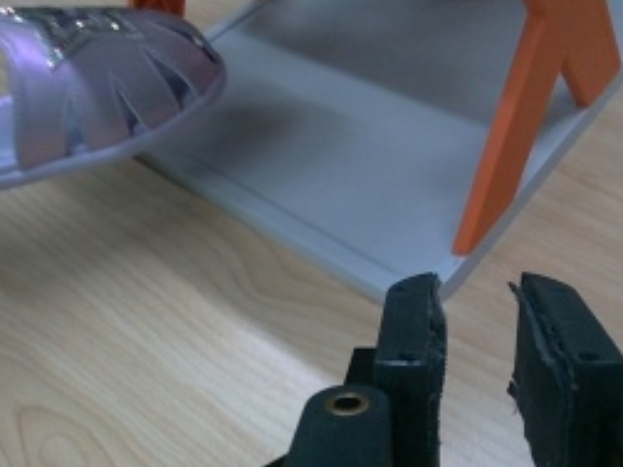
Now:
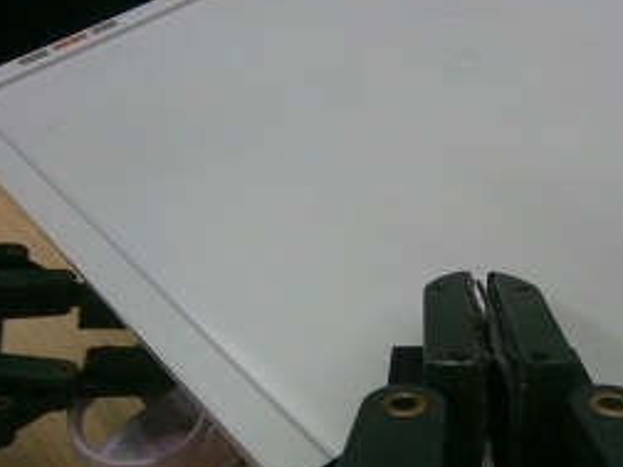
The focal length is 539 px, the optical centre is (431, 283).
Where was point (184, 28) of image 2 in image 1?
out of view
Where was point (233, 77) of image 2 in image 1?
out of view
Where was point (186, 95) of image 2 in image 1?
out of view
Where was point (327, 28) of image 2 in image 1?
out of view
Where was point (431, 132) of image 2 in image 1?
out of view
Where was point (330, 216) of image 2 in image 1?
out of view
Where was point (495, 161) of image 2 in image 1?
out of view
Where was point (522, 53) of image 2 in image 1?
out of view
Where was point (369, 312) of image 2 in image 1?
out of view
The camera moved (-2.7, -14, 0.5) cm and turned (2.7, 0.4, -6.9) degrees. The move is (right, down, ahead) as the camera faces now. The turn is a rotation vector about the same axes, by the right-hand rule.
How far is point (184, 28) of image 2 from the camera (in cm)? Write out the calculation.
In image 1: out of view, so can't triangulate
Depth by eye ≈ 19.8 cm
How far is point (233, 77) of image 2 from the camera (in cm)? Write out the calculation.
In image 1: out of view, so can't triangulate
Depth by eye ≈ 17.8 cm
